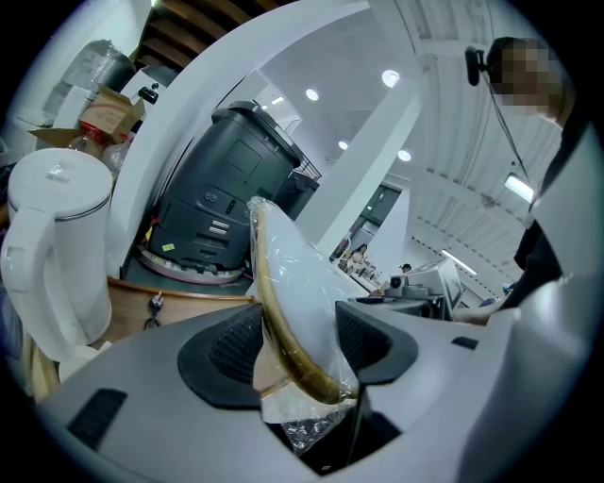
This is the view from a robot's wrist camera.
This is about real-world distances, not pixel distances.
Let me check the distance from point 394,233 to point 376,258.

1230 mm

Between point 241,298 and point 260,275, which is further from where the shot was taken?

point 241,298

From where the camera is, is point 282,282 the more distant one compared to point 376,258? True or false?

false

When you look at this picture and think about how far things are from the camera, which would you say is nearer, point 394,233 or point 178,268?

point 178,268

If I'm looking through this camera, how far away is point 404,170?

4249 mm

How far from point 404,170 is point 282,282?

6158 mm

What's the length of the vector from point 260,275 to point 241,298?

402 mm

